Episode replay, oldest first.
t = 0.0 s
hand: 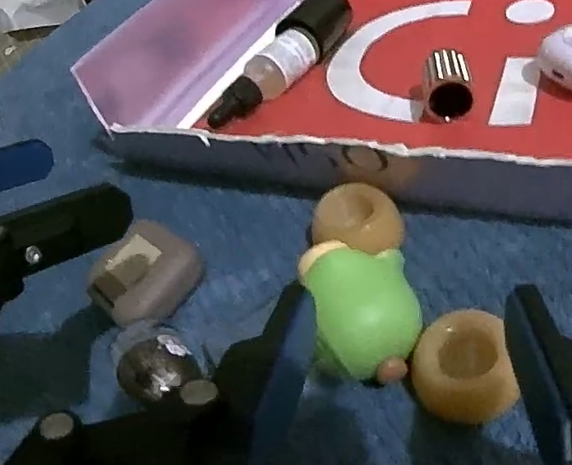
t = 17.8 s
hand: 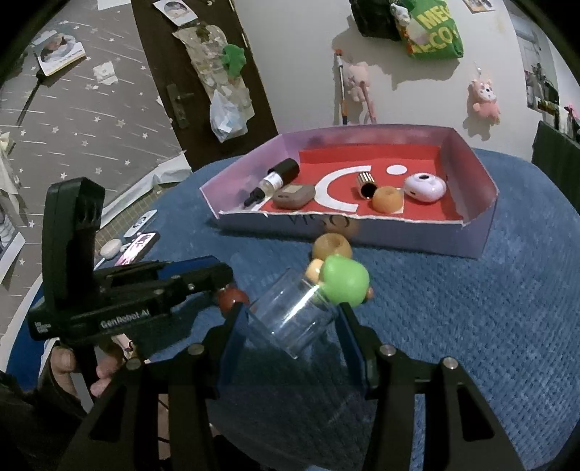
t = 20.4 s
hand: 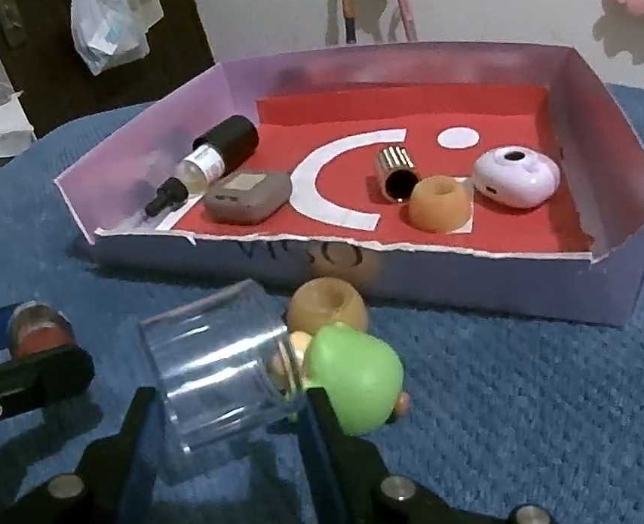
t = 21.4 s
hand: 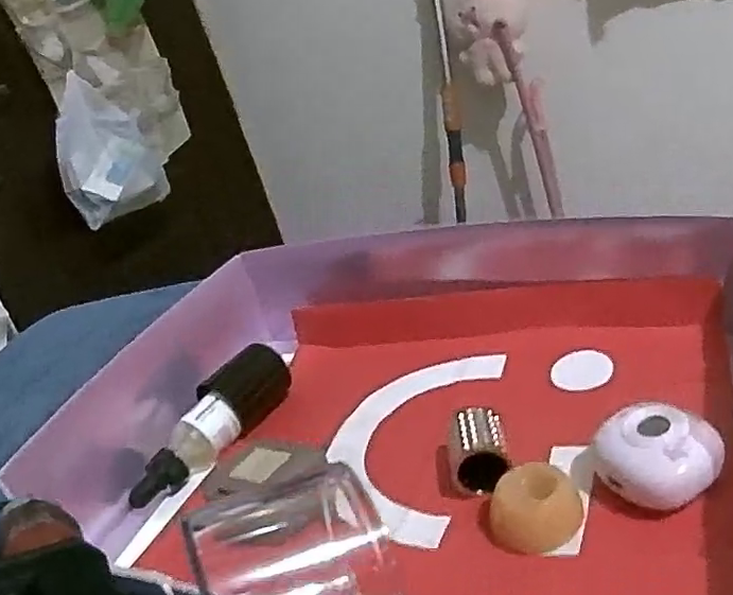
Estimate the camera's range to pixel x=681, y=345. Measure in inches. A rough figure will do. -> 12
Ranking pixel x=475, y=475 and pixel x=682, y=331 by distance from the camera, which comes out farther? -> pixel x=682, y=331
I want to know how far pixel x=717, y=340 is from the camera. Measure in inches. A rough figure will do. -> 12
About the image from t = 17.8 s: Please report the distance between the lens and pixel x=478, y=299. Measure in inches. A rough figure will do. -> 5
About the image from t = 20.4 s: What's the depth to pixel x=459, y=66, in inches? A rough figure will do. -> 13
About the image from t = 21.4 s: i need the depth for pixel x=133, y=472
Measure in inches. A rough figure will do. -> 12
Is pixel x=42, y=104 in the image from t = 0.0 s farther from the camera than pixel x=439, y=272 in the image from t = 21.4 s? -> yes
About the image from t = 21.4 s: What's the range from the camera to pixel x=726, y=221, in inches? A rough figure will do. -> 11
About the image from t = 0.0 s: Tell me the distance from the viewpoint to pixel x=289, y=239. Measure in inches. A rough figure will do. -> 8
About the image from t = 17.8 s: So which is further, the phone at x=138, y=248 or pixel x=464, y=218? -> phone at x=138, y=248
